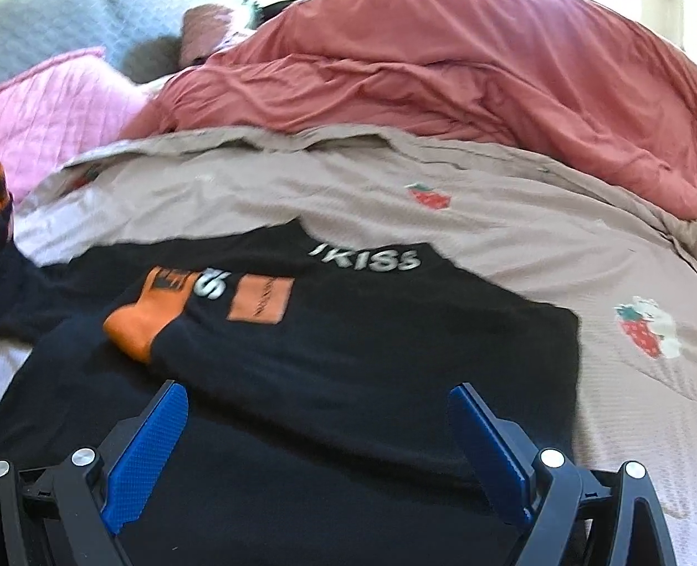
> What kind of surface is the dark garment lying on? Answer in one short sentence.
It is lying on a bed covered with a pale sheet.
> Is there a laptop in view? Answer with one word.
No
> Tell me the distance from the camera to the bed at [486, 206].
38.4 cm.
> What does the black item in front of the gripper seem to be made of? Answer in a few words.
Soft knit fabric
